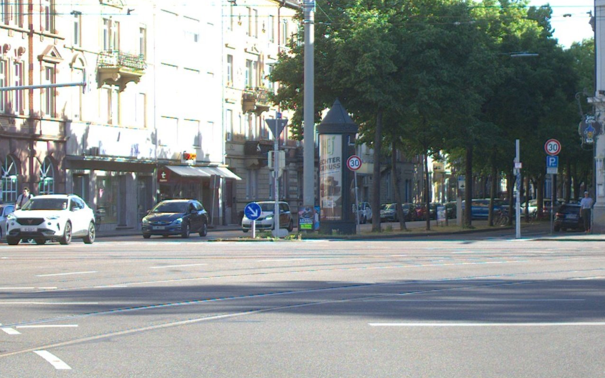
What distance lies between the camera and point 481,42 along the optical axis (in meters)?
69.5

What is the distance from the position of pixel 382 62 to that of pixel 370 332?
50426 millimetres

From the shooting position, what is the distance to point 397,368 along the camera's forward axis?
13.3m

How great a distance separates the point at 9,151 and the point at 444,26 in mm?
19255

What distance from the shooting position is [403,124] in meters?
74.3

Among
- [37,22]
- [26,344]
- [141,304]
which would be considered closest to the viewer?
[26,344]

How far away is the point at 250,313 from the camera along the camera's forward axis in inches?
718

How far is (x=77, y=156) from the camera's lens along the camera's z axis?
76343 mm

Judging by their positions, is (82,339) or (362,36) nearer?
(82,339)

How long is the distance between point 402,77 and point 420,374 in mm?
56347

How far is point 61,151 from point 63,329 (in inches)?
2335

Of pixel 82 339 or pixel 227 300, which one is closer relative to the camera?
pixel 82 339

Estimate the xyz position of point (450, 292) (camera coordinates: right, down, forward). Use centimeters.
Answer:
(197, 137, 2178)

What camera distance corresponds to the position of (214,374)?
12477 millimetres

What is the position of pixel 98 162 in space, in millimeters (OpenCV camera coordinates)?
(-9812, -1269, 78700)

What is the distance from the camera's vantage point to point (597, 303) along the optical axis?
19.9 m

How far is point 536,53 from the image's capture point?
7914cm

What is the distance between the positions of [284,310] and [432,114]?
183 ft

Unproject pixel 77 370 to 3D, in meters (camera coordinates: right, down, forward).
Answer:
(-1.75, 1.40, 12.69)

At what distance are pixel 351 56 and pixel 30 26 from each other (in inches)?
583

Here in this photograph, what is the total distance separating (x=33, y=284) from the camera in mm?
23529

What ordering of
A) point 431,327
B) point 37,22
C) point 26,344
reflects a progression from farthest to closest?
point 37,22, point 431,327, point 26,344

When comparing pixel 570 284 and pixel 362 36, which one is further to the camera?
pixel 362 36
